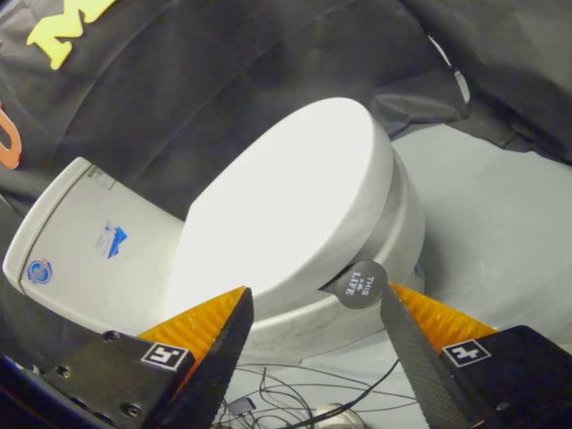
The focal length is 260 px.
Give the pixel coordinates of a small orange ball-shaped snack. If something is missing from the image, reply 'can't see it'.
can't see it
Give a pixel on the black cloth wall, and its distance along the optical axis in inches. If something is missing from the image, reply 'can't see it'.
247,24, 24.9 in
